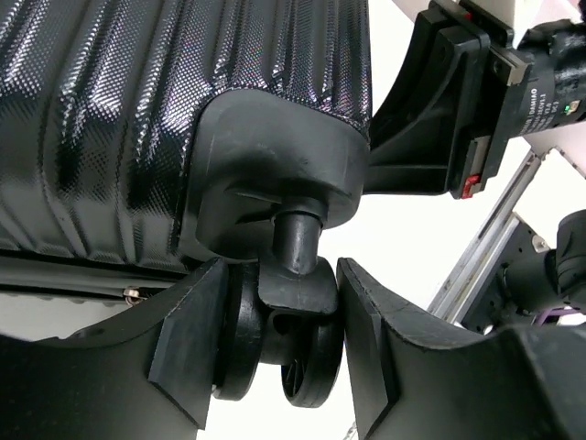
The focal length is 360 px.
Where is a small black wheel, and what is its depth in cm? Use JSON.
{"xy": [308, 379], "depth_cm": 11.9}
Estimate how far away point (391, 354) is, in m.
0.061
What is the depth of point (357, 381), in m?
0.097
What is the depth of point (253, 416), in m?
0.283
